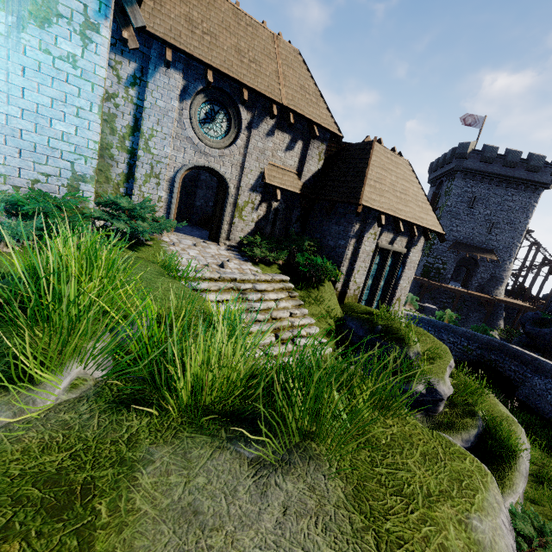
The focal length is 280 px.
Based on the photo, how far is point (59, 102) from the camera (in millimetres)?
5750

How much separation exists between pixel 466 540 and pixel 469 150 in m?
42.0

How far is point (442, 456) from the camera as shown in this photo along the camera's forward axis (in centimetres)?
209

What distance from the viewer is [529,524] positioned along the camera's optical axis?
245 inches

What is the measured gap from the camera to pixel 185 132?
9.74 meters

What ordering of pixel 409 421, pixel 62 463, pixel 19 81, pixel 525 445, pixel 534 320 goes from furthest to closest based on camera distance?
pixel 534 320 → pixel 525 445 → pixel 19 81 → pixel 409 421 → pixel 62 463

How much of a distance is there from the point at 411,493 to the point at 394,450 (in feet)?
1.12

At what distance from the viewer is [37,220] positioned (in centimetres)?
510

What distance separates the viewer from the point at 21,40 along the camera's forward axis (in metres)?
5.22

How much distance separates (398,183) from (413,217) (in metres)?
1.79

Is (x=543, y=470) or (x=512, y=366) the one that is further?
(x=512, y=366)

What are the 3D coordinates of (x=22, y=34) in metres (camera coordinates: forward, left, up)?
(5.21, 4.78, 4.56)

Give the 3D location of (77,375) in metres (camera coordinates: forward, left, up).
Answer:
(2.12, 1.53, -0.77)

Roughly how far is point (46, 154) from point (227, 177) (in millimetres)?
5998

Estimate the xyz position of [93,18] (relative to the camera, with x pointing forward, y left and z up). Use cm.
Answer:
(564, 373, 527)

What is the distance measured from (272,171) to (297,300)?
5.91 m

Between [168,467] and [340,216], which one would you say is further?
[340,216]

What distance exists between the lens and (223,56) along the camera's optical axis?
31.7ft

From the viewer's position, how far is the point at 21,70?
210 inches

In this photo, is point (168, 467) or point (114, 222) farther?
point (114, 222)

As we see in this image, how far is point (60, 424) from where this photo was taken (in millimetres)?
1736

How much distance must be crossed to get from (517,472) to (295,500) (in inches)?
352

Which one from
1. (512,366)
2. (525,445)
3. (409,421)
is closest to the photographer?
(409,421)
